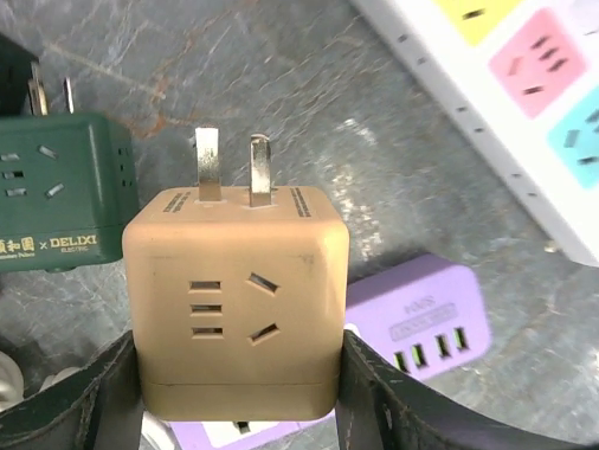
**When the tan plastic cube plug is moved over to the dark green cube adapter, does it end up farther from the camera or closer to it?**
Farther.

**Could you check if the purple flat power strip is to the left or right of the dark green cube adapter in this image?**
Right.

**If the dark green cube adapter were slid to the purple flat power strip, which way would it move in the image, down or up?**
Down.

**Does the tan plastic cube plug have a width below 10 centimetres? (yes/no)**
Yes.

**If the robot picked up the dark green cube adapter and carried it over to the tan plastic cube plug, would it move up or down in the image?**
Down.

